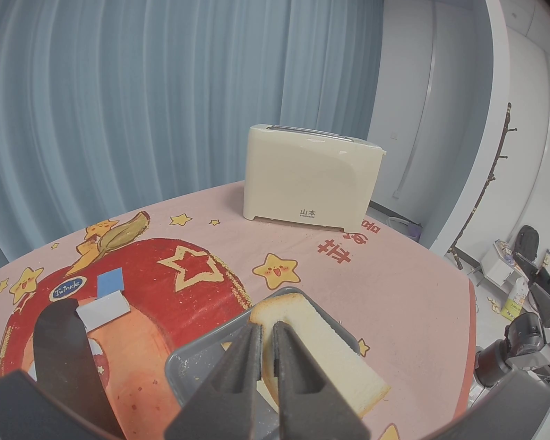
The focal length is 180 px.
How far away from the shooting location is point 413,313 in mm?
188

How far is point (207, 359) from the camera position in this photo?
0.402ft

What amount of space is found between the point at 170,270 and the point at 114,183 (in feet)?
2.341

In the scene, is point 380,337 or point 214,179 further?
point 214,179

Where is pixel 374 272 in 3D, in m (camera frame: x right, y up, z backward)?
(0.152, -0.077, -0.250)

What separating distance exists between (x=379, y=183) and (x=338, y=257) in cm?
240.8

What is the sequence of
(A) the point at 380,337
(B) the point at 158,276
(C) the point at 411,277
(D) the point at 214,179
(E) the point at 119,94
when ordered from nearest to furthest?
(A) the point at 380,337
(B) the point at 158,276
(C) the point at 411,277
(E) the point at 119,94
(D) the point at 214,179

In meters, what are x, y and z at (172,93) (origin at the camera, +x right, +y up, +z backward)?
(-0.427, 0.556, -0.622)

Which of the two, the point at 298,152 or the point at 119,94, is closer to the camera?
the point at 298,152

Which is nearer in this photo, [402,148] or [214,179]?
[214,179]

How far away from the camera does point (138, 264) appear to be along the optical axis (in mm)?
204

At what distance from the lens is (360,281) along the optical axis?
0.758ft

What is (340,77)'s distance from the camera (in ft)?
4.193

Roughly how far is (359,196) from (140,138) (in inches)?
32.59

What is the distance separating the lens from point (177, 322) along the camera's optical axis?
0.495 ft

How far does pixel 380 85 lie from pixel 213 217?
2.554m

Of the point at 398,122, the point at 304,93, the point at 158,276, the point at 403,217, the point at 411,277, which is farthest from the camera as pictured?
the point at 403,217

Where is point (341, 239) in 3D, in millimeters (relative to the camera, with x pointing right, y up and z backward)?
(118, -34, -312)

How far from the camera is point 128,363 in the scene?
102mm

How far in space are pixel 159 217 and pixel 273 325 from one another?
0.320m

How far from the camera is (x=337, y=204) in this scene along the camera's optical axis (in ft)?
0.982

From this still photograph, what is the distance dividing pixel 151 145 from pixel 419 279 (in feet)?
3.165

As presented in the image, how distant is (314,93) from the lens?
1.189 m
